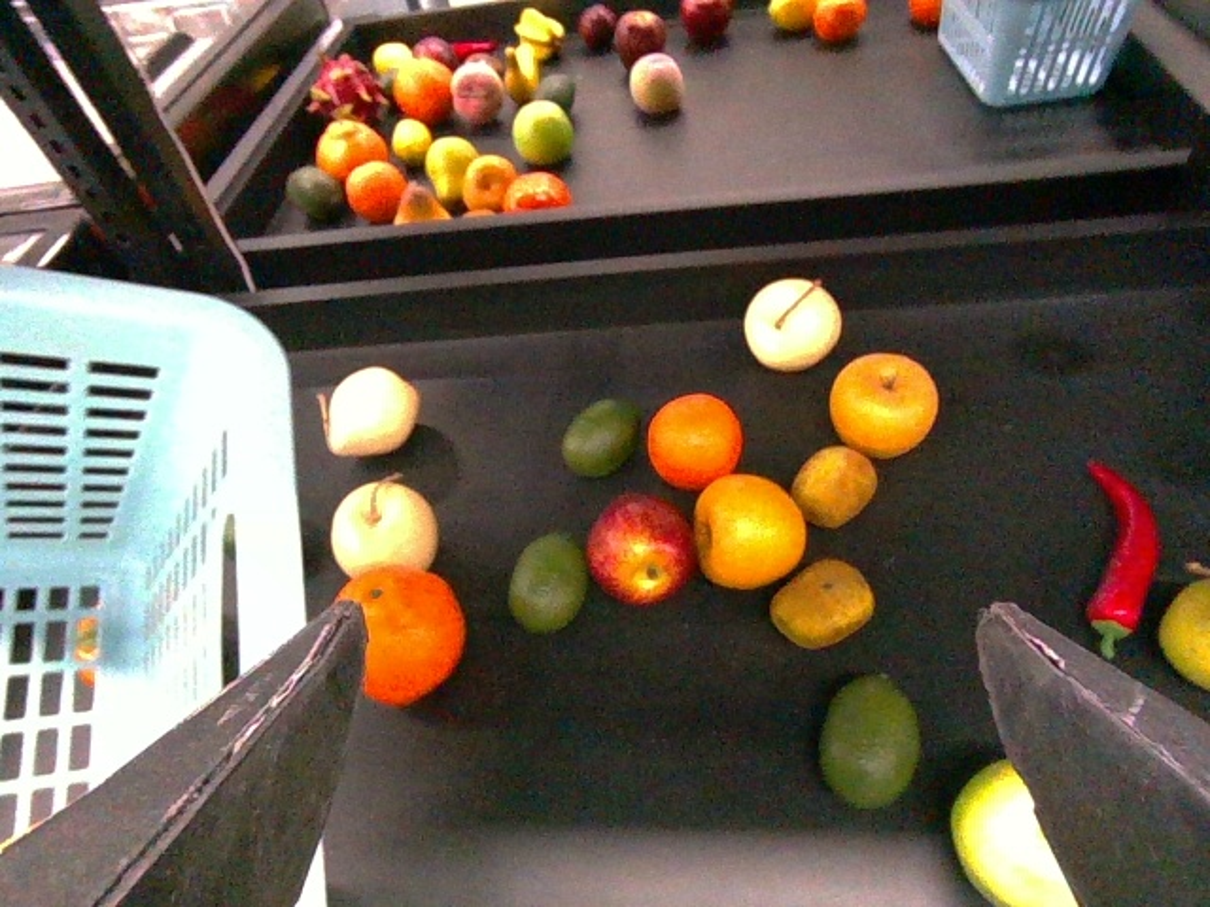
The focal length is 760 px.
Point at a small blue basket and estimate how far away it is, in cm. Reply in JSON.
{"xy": [1031, 48], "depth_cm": 102.2}
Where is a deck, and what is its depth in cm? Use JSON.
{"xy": [664, 794], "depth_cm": 50.2}
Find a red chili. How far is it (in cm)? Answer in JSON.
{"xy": [1131, 548], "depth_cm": 55.7}
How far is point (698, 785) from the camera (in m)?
0.503
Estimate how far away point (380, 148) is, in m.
1.135
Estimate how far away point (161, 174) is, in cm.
75.2
